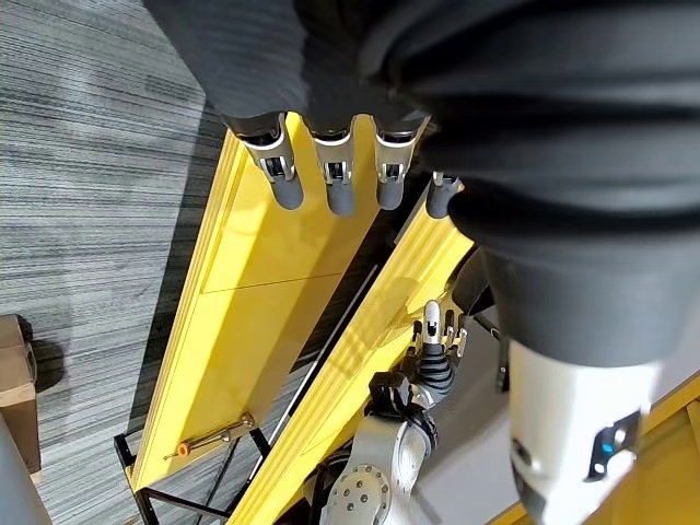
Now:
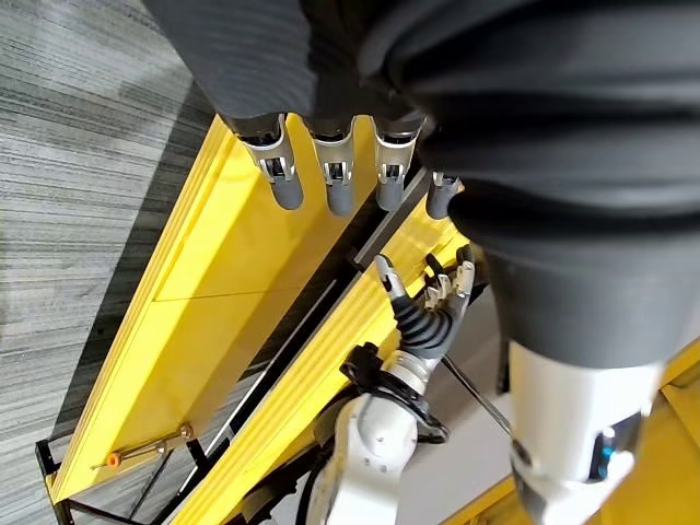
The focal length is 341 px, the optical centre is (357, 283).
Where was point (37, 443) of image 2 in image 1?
[115, 437]
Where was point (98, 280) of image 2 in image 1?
[151, 279]
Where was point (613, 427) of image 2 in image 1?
on the gripper
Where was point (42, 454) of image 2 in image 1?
[120, 447]
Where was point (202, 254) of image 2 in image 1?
[241, 242]
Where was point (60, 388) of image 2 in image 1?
[130, 385]
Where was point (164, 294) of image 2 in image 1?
[209, 286]
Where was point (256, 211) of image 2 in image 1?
hidden
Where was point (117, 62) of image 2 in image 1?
[139, 56]
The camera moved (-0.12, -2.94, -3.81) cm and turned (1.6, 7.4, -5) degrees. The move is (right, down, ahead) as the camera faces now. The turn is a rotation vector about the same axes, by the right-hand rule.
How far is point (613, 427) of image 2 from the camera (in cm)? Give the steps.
Same point in image 1: it moves with the camera, so can't triangulate
Depth: about 7.3 cm
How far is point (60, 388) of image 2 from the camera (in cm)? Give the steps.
Same point in image 1: (130, 385)
Lens distortion: small
Corrected for the turn = (130, 385) rotated by (-1.6, -7.4, 5) degrees = (48, 382)
Shift in x = 48 - 60 = -12 px
Pixels from centre = 48 - 357 = -309 px
Depth = (focal length * move right - pixels from centre * move ahead) / shift = (341 * (-0.12) - (-309) * (-3.81)) / (-12) = (-40.92 - 1177.29) / (-12) = -1218.21 / (-12) = 101.5 cm
